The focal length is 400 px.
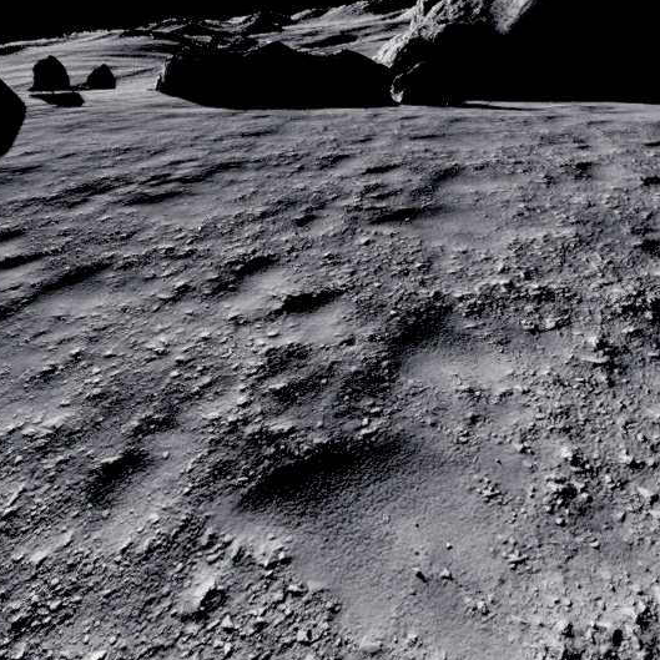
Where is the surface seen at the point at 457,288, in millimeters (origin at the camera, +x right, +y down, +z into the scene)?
(1304, -424, 4252)

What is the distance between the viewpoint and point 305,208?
19.7 feet

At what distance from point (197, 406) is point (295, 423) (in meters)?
0.81

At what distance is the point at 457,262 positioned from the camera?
4.65m

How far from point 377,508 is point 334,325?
5.95 ft

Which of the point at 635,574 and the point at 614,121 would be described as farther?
the point at 614,121

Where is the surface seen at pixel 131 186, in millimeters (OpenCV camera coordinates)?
(-3656, -2631, 7115)

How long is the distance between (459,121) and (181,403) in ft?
31.7

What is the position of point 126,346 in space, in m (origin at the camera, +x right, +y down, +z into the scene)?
(-1.95, 0.16, 3.68)

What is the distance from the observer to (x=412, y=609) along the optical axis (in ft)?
6.68

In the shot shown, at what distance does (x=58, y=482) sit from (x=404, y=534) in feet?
7.60

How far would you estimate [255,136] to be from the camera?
373 inches

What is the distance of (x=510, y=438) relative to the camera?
9.24 feet

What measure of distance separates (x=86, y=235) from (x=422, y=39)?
19.5 meters

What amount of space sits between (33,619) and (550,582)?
8.93ft

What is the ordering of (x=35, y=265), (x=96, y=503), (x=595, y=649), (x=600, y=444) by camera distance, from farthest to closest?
(x=35, y=265) > (x=600, y=444) > (x=96, y=503) > (x=595, y=649)

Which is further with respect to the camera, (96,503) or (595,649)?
(96,503)

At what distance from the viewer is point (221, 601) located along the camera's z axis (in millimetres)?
2058

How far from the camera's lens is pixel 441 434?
2.85 metres

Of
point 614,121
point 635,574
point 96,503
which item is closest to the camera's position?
point 635,574

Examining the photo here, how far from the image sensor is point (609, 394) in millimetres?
3102

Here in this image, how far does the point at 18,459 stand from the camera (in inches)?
108

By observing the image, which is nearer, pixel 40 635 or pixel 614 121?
pixel 40 635
